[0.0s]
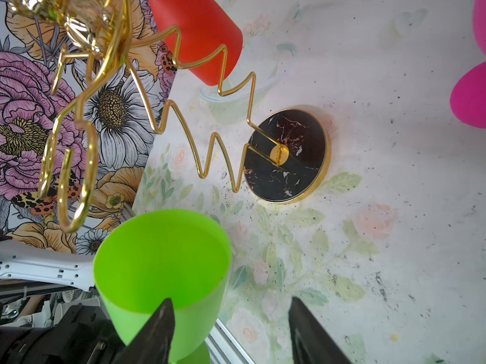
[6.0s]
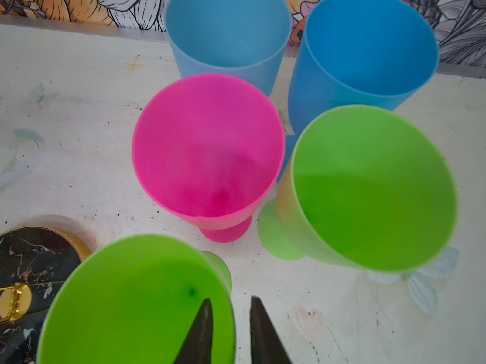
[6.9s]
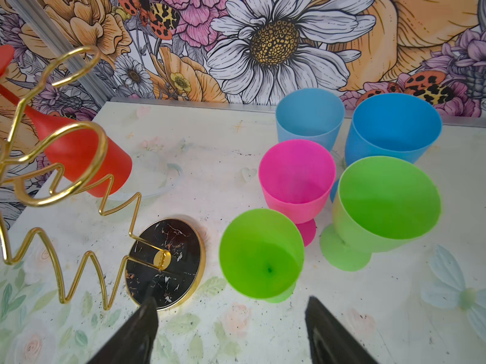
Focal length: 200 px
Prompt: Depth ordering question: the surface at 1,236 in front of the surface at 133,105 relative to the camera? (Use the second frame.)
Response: Yes

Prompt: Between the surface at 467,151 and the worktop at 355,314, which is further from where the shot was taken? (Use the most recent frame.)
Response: Comparing how far the worktop at 355,314 and the surface at 467,151 are from the camera, the farther is the surface at 467,151.

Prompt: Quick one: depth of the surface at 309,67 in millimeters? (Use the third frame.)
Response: The surface at 309,67 lies at roughly 449 millimeters from the camera.

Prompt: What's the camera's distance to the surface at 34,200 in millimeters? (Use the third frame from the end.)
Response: The surface at 34,200 sits 540 millimeters from the camera.

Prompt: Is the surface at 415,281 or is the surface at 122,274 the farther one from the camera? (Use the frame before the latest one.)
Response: Of the surface at 415,281 and the surface at 122,274, the camera is farther from the surface at 415,281.

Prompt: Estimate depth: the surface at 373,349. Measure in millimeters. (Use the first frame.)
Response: The depth of the surface at 373,349 is 250 millimeters.

